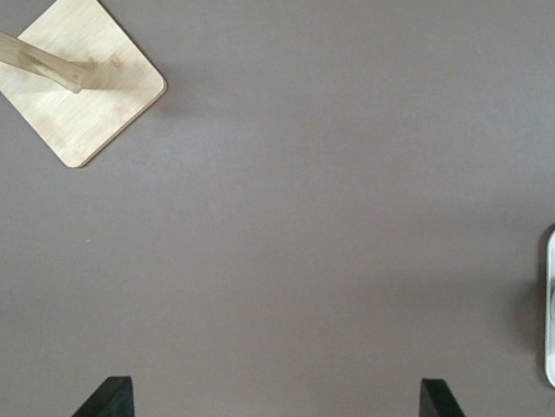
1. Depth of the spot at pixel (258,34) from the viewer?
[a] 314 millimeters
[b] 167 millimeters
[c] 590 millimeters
c
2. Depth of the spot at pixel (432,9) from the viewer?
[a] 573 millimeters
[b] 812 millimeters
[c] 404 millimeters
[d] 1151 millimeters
a
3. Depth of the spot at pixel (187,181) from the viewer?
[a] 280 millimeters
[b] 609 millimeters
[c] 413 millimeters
b
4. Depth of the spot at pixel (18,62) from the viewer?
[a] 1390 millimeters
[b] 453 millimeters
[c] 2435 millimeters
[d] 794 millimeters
b
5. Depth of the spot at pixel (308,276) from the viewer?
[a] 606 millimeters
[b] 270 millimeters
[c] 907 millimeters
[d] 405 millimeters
a
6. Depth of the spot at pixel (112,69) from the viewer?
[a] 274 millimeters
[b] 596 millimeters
b
